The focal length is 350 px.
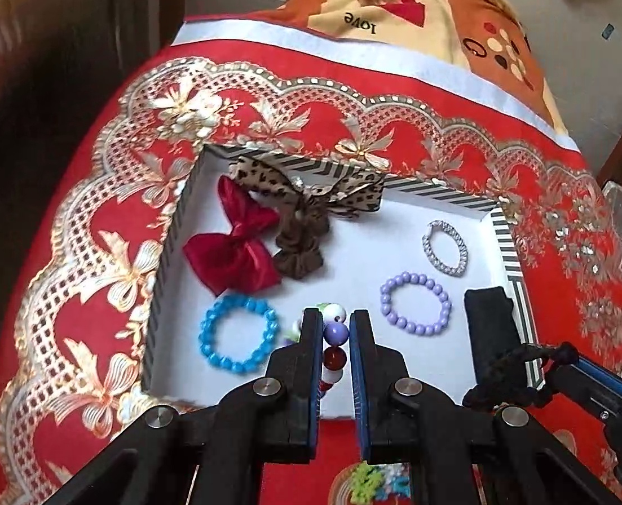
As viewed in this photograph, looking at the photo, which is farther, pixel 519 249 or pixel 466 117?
pixel 466 117

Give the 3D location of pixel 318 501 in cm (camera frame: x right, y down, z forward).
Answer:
(0.3, 18.3, 20.8)

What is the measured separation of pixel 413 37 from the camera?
0.434 metres

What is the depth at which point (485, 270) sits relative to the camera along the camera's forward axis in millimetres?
346

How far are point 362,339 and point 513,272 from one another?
0.293 metres

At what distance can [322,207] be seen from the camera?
1.044ft

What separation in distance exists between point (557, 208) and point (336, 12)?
45.4 cm

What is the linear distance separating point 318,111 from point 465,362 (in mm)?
320

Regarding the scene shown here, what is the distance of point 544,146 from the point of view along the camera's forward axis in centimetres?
46.8

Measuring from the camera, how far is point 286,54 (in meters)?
0.400

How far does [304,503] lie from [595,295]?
18.29 inches

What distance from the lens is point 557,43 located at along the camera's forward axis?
592 mm

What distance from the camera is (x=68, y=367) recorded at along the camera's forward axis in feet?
0.702

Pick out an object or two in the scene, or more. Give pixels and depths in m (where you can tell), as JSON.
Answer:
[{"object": "multicoloured bead bracelet", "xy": [336, 332]}, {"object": "leopard bow", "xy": [310, 193], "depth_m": 0.317}, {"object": "red floral tablecloth", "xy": [84, 264], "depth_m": 0.259}, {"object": "brown scrunchie", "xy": [298, 247], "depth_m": 0.290}, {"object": "silver bracelet", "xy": [444, 247]}, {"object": "red bow", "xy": [230, 247], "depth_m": 0.269}]

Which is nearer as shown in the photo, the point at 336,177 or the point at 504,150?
the point at 336,177

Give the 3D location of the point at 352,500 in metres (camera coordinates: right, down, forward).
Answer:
(0.027, 0.184, 0.208)

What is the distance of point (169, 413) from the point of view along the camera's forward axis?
7.0cm

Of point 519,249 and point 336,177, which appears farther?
point 519,249
